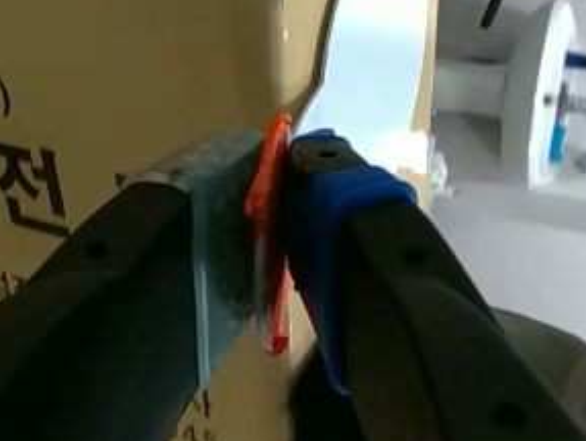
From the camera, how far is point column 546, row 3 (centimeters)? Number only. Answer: 226.0
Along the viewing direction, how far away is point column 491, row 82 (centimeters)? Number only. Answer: 226.5
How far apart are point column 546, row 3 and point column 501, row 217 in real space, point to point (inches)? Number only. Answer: 25.6
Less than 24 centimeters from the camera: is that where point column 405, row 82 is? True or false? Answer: True.
